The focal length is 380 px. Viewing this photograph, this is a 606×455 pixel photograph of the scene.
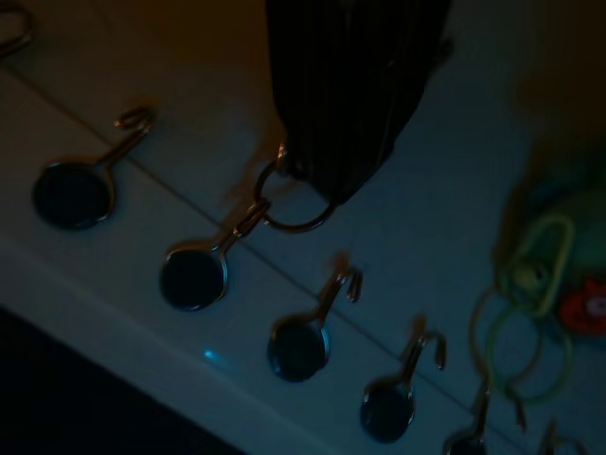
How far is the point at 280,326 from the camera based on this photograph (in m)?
0.125

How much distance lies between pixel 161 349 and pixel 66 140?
0.221 feet

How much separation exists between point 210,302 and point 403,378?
0.076 m

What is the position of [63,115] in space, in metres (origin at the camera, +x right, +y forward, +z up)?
(-0.067, 0.104, 0.033)

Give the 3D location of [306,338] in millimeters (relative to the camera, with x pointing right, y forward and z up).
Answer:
(1, 126, -35)

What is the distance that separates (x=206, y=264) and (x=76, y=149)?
49mm

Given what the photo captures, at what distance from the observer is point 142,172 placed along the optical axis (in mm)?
111

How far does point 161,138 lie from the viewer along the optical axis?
111mm

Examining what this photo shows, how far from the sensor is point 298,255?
0.124 meters

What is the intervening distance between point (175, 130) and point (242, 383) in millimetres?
83

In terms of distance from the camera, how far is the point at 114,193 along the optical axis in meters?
0.109

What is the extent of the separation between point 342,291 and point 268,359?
3.4 centimetres

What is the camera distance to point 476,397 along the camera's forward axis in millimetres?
146

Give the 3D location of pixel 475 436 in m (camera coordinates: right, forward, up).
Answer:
(0.068, 0.145, -0.079)

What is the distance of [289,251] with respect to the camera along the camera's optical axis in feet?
0.404

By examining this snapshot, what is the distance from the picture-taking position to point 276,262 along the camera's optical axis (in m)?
0.122

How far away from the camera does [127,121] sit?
0.355ft

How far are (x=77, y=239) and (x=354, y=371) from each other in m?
0.099
